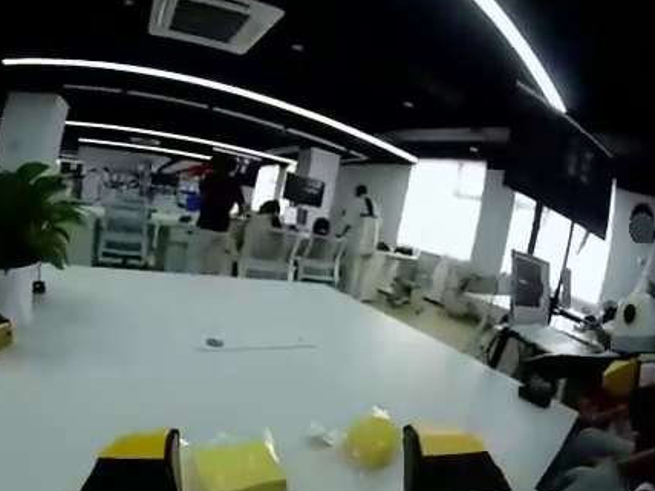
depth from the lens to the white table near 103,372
39.6 cm
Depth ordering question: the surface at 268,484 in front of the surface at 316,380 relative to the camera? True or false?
True
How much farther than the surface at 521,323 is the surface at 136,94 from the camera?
342.9 cm
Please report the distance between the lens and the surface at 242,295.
103.3 cm
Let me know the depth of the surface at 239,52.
265.6 cm
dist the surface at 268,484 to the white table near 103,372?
33.8 cm
